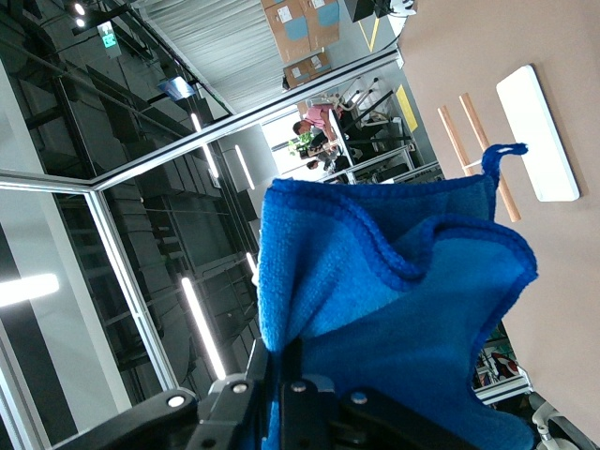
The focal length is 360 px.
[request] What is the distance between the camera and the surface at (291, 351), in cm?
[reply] Around 14.1 centimeters.
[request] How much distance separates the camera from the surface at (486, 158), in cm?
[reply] Around 17.4 centimeters.
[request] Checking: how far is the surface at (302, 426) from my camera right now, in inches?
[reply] Around 3.6 inches.
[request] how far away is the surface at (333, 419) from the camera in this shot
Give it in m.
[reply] Around 0.107 meters.
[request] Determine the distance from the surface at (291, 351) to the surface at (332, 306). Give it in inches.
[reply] Around 1.0 inches.
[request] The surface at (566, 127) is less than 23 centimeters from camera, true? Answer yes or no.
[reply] No.
